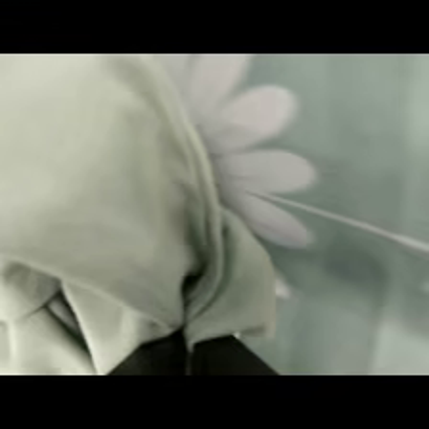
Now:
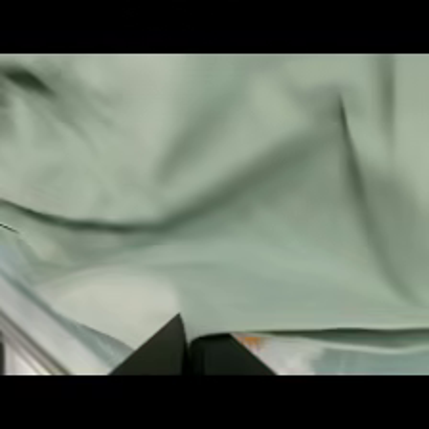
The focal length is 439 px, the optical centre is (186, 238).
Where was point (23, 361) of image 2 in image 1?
out of view
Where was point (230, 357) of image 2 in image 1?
on the gripper
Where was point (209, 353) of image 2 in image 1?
on the gripper
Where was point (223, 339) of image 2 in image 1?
on the gripper
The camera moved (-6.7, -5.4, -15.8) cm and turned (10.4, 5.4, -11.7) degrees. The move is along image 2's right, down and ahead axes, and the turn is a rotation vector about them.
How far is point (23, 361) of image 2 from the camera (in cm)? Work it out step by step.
Same point in image 1: out of view, so can't triangulate
Depth by eye ≈ 60.8 cm
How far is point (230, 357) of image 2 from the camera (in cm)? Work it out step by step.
Same point in image 1: it moves with the camera, so can't triangulate
Depth by eye ≈ 14.2 cm
